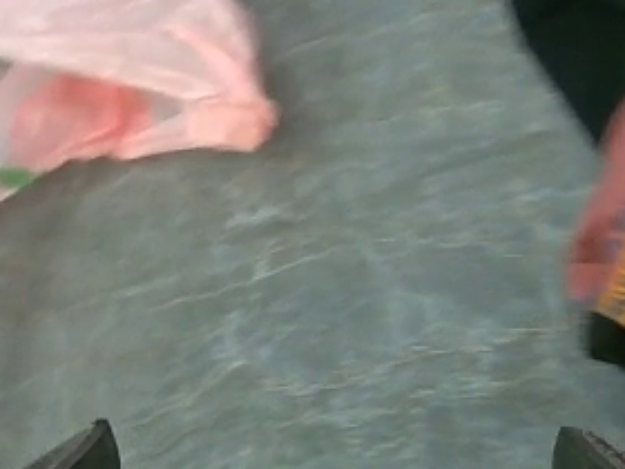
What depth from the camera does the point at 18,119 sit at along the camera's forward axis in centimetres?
43.5

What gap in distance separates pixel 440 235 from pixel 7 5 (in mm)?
224

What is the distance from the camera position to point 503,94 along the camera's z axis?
1.358ft

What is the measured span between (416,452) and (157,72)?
0.668ft

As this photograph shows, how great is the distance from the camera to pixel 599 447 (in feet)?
0.418

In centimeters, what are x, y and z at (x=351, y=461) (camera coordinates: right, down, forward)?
(1.7, 9.7, 36.6)

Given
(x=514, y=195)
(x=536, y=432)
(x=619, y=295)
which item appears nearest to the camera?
(x=619, y=295)

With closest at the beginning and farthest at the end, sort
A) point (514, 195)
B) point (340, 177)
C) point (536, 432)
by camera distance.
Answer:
point (536, 432)
point (514, 195)
point (340, 177)

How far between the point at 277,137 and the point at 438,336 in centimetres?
13.5

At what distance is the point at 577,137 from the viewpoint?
394mm

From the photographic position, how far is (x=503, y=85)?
0.416m

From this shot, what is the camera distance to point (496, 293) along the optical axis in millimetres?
376

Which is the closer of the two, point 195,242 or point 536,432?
point 536,432

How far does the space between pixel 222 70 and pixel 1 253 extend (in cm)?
16.2

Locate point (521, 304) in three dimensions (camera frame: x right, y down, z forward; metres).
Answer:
(0.090, 0.030, 0.370)

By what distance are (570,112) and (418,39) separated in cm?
8.7

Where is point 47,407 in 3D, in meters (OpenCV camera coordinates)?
(-0.129, 0.085, 0.423)

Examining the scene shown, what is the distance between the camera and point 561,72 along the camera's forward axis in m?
0.404

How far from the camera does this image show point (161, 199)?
45.1cm

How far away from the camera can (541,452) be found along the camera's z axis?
0.343 meters

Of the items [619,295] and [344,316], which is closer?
[619,295]

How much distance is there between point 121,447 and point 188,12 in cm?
20.1
